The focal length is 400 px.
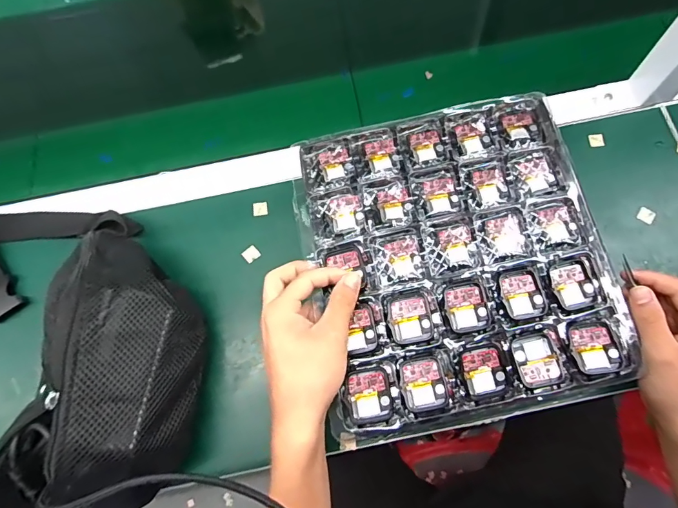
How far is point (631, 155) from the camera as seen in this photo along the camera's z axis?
43.2 cm

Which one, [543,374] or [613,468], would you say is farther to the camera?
[613,468]

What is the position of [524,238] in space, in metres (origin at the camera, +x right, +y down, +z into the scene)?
(0.172, -0.014, 0.356)

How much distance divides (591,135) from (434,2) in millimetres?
615

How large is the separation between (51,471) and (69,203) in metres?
0.303

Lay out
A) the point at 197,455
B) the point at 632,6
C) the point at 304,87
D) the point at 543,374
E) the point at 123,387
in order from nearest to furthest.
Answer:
the point at 543,374, the point at 123,387, the point at 197,455, the point at 304,87, the point at 632,6

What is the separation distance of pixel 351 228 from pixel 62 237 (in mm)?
339

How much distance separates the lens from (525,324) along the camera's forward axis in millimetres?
335

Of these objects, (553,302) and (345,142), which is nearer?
(553,302)

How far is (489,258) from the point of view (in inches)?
14.06

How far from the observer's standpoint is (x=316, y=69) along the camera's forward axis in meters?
1.108

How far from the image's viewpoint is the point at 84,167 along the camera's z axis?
528 millimetres

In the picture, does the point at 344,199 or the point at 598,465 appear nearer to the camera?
the point at 344,199

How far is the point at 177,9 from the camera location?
3.429 ft

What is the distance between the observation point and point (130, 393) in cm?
35.2

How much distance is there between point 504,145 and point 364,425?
0.293 metres

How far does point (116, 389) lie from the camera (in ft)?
1.143

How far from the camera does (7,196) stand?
0.523m

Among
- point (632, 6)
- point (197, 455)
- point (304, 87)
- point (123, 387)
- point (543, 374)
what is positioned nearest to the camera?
point (543, 374)

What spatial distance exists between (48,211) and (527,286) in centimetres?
52.5

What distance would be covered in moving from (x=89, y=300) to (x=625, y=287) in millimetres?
470

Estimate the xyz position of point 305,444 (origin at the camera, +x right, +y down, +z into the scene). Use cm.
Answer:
(-2.4, 14.5, 30.9)

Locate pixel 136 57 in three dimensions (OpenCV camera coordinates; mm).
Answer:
(-569, -558, 1203)
